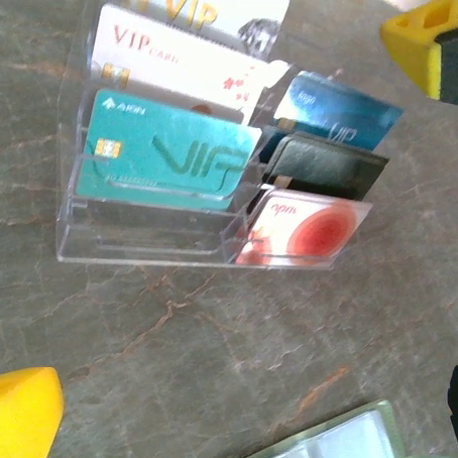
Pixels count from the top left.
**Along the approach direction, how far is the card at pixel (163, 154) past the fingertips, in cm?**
13 cm more.

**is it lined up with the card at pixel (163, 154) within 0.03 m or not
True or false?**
false

